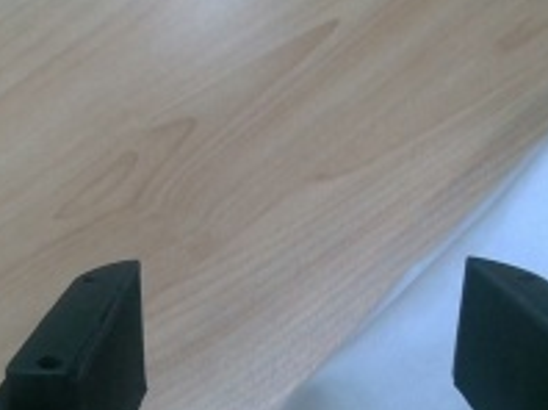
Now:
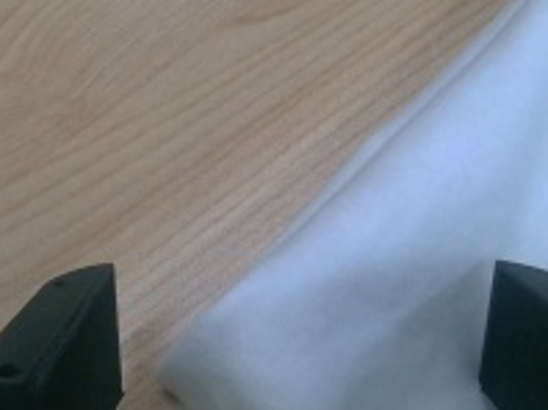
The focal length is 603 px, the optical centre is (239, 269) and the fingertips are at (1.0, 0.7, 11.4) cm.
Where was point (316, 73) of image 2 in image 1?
[373, 216]
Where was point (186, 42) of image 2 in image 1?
[280, 193]
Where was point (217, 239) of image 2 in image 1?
[306, 334]
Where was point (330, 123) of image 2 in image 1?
[384, 253]
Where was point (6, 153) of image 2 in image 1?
[157, 271]
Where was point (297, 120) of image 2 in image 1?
[360, 250]
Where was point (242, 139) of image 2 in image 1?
[321, 264]
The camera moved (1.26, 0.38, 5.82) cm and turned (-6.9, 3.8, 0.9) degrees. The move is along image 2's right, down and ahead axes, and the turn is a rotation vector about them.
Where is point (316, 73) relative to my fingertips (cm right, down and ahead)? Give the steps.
Same point in image 1: (373, 216)
Lens distortion: small
Without the rotation = (373, 216) rotated by (6.9, -3.8, -0.9) degrees = (332, 141)
Shift in y = 141 - 73 = 68 px
Pixels from centre = 141 - 269 = -128 px
Depth = (focal length * move down - pixels from centre * move ahead) / shift = (603 * 0.38 - (-128) * 5.82) / 68 = (229.14 - (-744.96)) / 68 = 974.1 / 68 = 14.3 cm
Right of the camera = (x - centre x) * depth / focal length = (316 - 239) * 14.3 / 603 = 1.8 cm
Down from the camera = (y - centre y) * depth / focal length = (73 - 269) * 14.3 / 603 = -4.6 cm
From the fingertips = (right, down, depth) - fingertips = (1.8, -4.6, 14.3) - (1.0, 0.7, 11.4) = (0.8, -5.3, 2.9) cm
Would the fingertips close on that exact spot? no
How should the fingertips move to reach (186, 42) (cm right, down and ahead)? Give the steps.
Same point in image 1: (280, 193)
Lens distortion: small
Without the rotation = (280, 193) rotated by (6.9, -3.8, -0.9) degrees = (239, 118)
Shift in y = 118 - 42 = 76 px
Pixels from centre = 118 - 269 = -151 px
Depth = (focal length * move down - pixels from centre * move ahead) / shift = (603 * 0.38 - (-151) * 5.82) / 76 = (229.14 - (-878.82)) / 76 = 1107.96 / 76 = 14.6 cm
Right of the camera = (x - centre x) * depth / focal length = (186 - 239) * 14.6 / 603 = -1.3 cm
Down from the camera = (y - centre y) * depth / focal length = (42 - 269) * 14.6 / 603 = -5.5 cm
From the fingertips = (right, down, depth) - fingertips = (-1.3, -5.5, 14.6) - (1.0, 0.7, 11.4) = (-2.3, -6.2, 3.2) cm
Would the fingertips close on that exact spot? no
